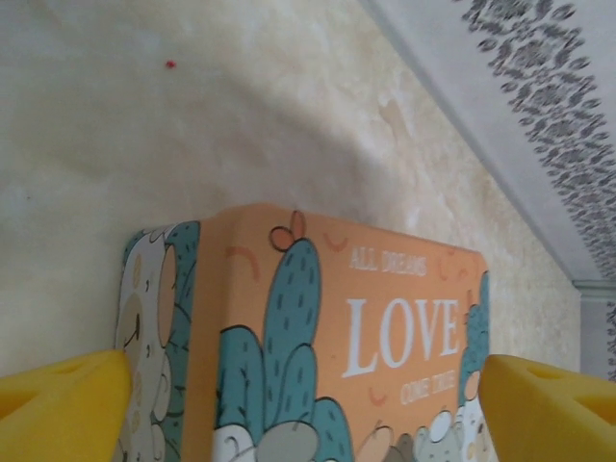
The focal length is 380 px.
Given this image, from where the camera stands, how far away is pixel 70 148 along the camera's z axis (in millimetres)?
133

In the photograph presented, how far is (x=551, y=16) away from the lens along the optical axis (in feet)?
0.964

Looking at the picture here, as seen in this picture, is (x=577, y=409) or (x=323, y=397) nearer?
(x=577, y=409)

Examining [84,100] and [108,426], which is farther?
[84,100]

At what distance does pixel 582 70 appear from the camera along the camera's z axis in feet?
1.095

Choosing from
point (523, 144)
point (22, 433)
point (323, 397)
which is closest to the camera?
point (22, 433)

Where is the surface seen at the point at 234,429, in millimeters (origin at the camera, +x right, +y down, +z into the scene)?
(-16, 46, 88)

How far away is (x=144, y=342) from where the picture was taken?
119mm

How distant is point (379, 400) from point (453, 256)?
8.1 centimetres

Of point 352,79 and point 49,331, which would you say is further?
point 352,79

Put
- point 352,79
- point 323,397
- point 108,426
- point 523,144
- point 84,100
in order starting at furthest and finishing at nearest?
1. point 523,144
2. point 352,79
3. point 84,100
4. point 323,397
5. point 108,426

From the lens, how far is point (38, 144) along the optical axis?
12.6 centimetres

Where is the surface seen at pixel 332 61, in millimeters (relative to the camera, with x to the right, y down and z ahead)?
(20, -111, 241)

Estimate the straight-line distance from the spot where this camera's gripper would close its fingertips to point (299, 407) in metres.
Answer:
0.017

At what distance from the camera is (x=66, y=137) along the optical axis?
0.434 feet

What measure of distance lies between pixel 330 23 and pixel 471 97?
0.212 meters

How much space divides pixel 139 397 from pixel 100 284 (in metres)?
0.045

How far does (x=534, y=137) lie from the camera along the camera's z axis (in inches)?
16.73

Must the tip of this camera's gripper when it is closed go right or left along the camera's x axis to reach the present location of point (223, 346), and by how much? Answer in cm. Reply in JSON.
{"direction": "left", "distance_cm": 1.9}

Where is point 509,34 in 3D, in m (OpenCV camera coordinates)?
(0.174, -0.167, 0.313)

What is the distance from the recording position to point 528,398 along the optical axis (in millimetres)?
76

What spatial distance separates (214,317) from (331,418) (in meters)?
0.051

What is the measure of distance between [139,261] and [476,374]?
0.169 meters

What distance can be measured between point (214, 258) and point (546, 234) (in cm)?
70.1

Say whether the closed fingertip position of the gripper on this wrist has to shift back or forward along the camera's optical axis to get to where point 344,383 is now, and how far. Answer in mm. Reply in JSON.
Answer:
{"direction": "forward", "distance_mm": 24}

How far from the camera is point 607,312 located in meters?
0.792

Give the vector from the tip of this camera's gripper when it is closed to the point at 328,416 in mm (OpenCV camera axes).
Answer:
(7, 20, 18)
